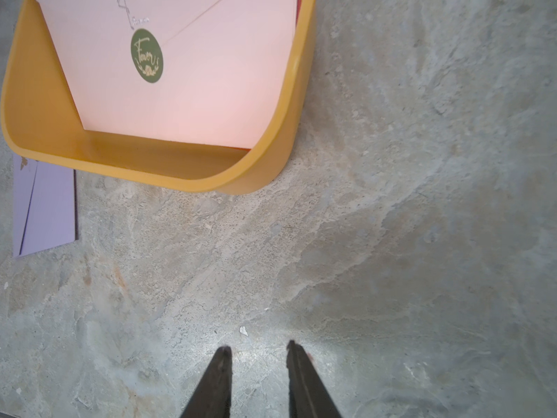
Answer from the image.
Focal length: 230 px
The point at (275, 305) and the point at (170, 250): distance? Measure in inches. About 3.9 in, straight-line.
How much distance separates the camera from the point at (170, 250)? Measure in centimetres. I'd say 19.2 cm.
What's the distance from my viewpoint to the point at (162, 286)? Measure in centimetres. Looks like 19.0 cm.
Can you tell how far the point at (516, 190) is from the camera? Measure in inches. The depth is 5.6 in.
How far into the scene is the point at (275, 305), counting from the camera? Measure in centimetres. Somewhere near 16.4 cm.
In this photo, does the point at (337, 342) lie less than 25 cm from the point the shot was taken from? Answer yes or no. yes
